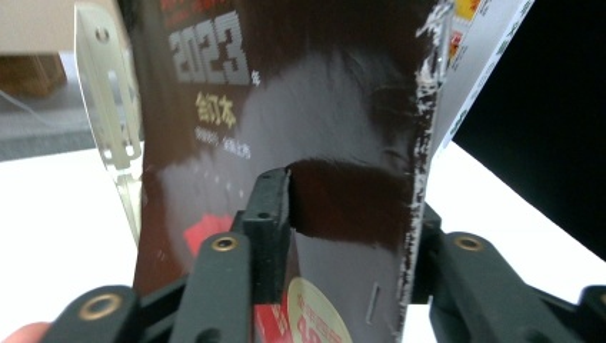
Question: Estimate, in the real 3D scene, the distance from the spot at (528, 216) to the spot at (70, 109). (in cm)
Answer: 183.7 cm.

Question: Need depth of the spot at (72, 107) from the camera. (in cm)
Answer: 151.0 cm.

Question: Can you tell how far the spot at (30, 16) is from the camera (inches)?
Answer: 44.0 in.

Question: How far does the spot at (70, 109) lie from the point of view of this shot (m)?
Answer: 1.501 m.

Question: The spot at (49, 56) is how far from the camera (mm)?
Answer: 1524 mm.

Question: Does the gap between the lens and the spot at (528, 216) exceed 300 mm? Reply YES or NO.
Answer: YES.

